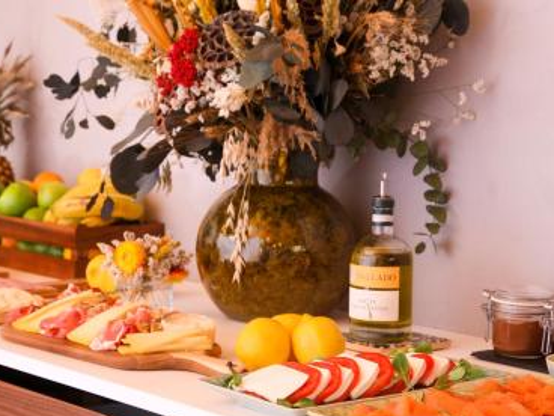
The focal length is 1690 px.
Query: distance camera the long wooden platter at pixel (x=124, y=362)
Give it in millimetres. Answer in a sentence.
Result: From the lens, the long wooden platter at pixel (x=124, y=362) is about 2290 mm away.
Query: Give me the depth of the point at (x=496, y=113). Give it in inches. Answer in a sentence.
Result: From the viewpoint of this photo, the point at (x=496, y=113) is 98.0 in away.
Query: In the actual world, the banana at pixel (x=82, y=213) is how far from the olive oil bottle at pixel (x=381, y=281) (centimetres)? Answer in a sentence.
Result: From the banana at pixel (x=82, y=213) to the olive oil bottle at pixel (x=381, y=281) it is 80.3 cm.
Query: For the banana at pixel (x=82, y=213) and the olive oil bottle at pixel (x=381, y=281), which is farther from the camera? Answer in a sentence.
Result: Of the banana at pixel (x=82, y=213) and the olive oil bottle at pixel (x=381, y=281), the more remote from the camera is the banana.
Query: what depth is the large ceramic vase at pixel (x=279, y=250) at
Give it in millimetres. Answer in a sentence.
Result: The large ceramic vase at pixel (x=279, y=250) sits 2518 mm from the camera.
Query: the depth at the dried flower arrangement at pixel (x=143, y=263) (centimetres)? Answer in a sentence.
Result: The dried flower arrangement at pixel (x=143, y=263) sits 257.7 cm from the camera.
